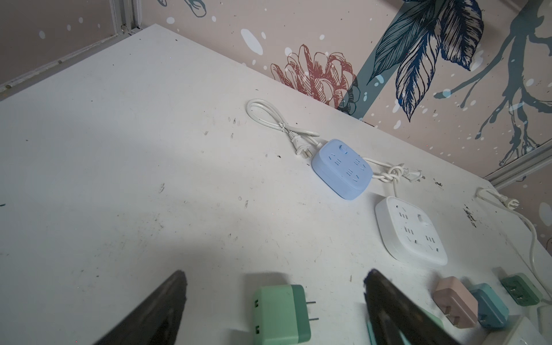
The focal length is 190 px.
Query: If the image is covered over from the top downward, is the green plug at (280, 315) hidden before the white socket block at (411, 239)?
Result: No
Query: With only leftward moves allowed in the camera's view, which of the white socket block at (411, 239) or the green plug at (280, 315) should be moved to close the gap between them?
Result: The white socket block
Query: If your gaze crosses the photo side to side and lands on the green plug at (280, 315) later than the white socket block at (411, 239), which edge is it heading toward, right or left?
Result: Left
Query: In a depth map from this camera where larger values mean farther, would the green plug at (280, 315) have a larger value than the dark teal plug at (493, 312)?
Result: No
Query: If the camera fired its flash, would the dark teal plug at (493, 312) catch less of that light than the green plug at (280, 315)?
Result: Yes
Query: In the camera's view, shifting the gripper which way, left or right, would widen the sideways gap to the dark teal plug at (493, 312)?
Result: Left
